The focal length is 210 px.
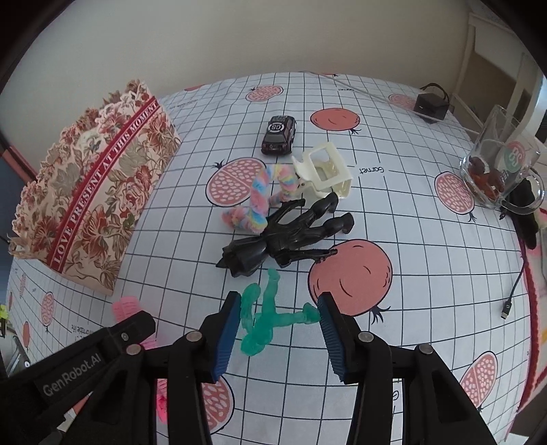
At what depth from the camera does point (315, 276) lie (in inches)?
6.40

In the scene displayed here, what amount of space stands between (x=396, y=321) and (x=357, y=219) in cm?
9.4

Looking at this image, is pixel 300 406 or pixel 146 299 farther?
pixel 146 299

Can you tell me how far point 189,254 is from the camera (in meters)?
0.183

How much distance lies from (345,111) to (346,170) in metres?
0.167

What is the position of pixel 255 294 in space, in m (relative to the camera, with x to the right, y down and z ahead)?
(-0.014, 0.034, 0.134)

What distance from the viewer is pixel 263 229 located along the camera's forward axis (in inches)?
6.07

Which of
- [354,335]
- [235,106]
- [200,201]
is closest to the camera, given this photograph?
[354,335]

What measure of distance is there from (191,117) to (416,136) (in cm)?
36.4

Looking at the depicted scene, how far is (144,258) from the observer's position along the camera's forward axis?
0.188 m

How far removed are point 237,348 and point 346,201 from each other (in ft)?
0.524

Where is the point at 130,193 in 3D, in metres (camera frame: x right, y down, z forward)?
(-0.164, -0.054, 0.190)

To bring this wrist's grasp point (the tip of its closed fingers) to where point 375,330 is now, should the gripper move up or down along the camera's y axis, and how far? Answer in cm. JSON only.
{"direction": "down", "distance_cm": 3.1}

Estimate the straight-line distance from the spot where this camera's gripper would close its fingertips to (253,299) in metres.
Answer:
0.017

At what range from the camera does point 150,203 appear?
0.220 meters

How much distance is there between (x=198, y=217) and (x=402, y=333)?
21.4 centimetres

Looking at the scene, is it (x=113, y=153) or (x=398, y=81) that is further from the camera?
(x=398, y=81)

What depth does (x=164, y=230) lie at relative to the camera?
0.200m

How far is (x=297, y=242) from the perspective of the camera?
0.511ft

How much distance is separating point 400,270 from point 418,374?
118 millimetres

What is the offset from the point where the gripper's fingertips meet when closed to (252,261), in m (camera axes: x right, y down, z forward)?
(-0.019, -0.023, 0.020)

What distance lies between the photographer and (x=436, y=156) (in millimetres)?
205

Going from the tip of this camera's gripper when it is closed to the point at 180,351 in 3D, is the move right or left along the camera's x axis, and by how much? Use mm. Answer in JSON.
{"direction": "left", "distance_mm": 37}

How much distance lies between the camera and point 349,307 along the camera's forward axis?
14.9 centimetres

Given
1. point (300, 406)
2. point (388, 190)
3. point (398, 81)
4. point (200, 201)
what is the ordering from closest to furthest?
point (300, 406), point (388, 190), point (200, 201), point (398, 81)

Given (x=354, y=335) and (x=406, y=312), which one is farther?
(x=406, y=312)

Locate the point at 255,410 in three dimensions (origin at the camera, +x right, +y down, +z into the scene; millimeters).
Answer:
(-16, 127, 121)
